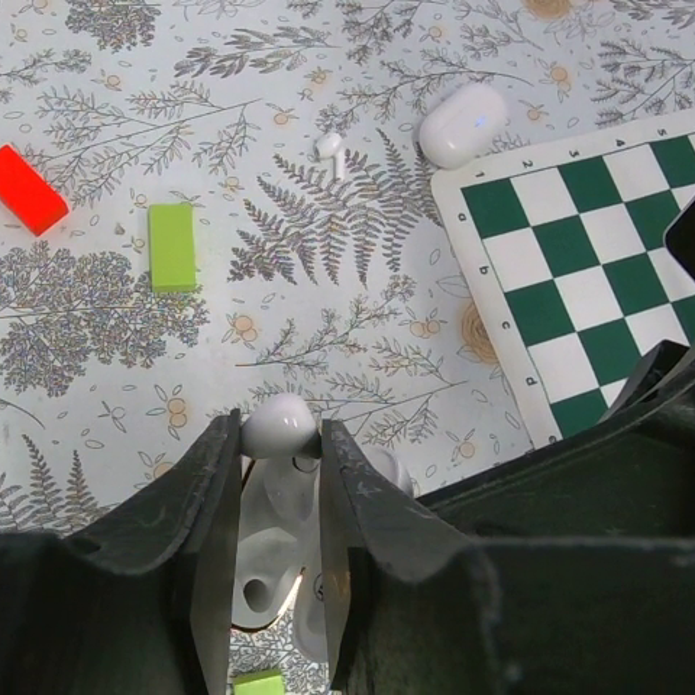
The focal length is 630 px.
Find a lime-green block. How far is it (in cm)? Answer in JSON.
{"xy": [171, 246], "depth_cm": 35.6}
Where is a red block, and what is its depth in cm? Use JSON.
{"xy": [6, 173], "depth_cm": 35.2}
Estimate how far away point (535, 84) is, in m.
0.435
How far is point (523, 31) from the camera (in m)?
0.445
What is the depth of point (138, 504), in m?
0.091
